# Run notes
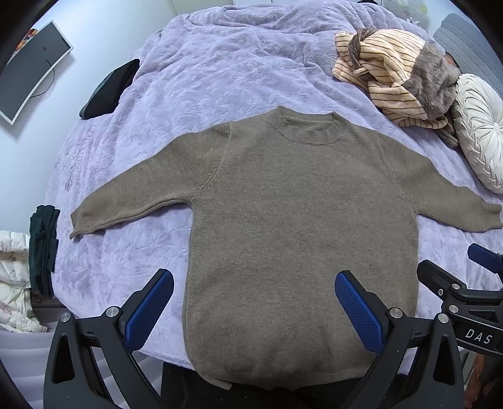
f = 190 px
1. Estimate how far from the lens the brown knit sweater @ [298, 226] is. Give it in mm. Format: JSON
{"value_mm": 301}
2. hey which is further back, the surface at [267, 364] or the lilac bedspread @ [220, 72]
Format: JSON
{"value": "lilac bedspread @ [220, 72]"}
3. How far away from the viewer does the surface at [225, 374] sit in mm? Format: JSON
{"value_mm": 235}
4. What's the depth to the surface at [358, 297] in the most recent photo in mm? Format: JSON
{"value_mm": 77}
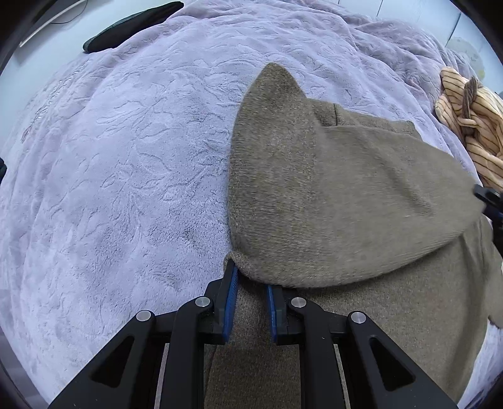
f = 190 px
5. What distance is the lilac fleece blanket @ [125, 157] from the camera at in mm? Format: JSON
{"value_mm": 136}
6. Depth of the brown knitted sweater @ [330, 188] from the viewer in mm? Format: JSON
{"value_mm": 130}
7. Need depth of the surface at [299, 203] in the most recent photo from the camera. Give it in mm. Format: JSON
{"value_mm": 121}
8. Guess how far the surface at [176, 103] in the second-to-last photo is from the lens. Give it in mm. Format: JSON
{"value_mm": 419}
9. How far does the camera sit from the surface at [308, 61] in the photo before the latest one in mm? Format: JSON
{"value_mm": 412}
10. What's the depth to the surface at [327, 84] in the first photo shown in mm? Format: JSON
{"value_mm": 395}
